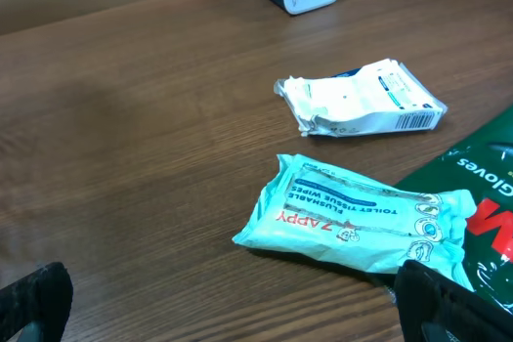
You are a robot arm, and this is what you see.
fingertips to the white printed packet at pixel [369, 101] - 21.8 centimeters.
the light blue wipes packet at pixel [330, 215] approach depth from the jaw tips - 8.1 centimeters.
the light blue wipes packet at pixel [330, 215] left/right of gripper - Right.
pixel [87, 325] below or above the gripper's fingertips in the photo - Below.
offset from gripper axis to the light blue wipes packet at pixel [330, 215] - 5.5 centimeters to the right and 3.3 centimeters down.
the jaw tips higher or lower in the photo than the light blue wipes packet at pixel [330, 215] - Lower.
